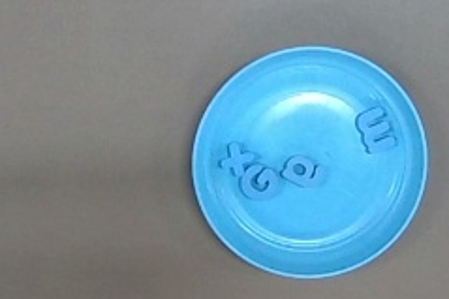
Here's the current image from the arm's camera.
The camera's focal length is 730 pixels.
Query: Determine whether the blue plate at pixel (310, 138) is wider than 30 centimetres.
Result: nope
